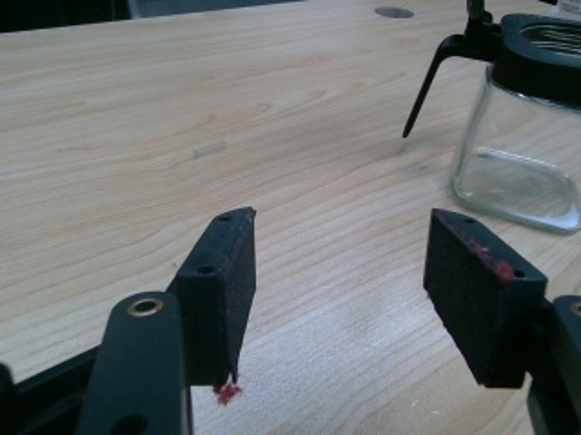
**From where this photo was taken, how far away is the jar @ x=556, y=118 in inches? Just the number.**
6.4

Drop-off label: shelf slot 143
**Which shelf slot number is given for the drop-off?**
Slot 143.

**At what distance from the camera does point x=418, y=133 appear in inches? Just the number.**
10.5

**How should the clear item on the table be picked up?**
Gently and upright, without squeezing hard.

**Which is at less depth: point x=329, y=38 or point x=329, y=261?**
point x=329, y=261

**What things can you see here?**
I can see a clear container with a black top on a light wooden table, between and beyond two black gripper jaws.

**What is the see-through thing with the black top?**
It looks like a clear glass or plastic jar with a black lid and a lever-like handle.

